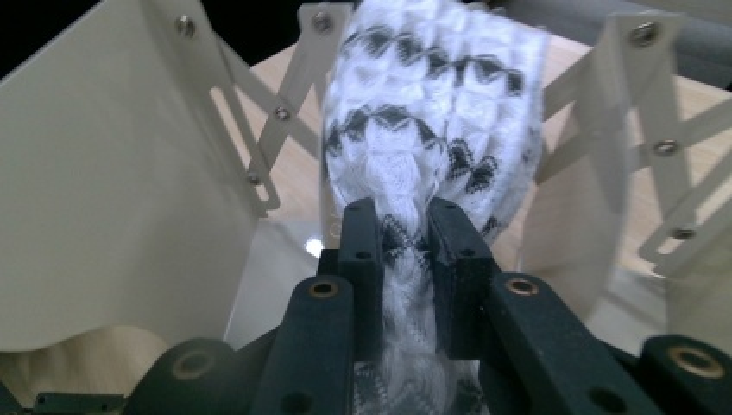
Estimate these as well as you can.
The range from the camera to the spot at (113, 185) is 15 cm.
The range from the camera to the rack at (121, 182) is 15 cm.
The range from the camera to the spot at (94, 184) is 14 cm.
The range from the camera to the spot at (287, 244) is 27 cm.
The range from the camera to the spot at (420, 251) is 9 cm.
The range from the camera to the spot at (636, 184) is 27 cm.
